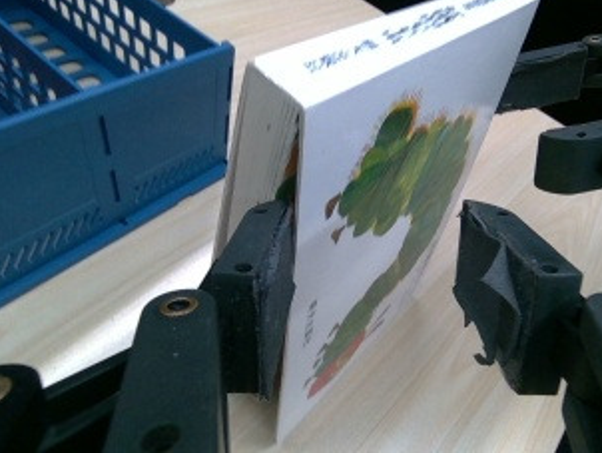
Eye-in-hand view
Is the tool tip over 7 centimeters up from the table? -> Yes
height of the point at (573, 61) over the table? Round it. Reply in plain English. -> Measured up from the table, the point at (573, 61) is at 16 centimeters.
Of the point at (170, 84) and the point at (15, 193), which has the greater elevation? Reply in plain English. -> The one that's higher is the point at (170, 84).
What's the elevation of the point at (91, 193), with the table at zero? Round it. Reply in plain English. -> Relative to the table, the height of the point at (91, 193) is 4 centimeters.
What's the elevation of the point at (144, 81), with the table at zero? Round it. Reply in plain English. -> Relative to the table, the height of the point at (144, 81) is 9 centimeters.
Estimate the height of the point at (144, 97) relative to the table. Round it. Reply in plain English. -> Relative to the table, the height of the point at (144, 97) is 8 centimeters.
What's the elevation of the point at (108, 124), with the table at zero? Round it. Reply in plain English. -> Measured up from the table, the point at (108, 124) is at 8 centimeters.
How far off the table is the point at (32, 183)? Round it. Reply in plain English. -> The point at (32, 183) is 6 centimeters above the table.
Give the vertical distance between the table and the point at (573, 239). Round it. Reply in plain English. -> Relative to the table, the height of the point at (573, 239) is 0 centimeters.
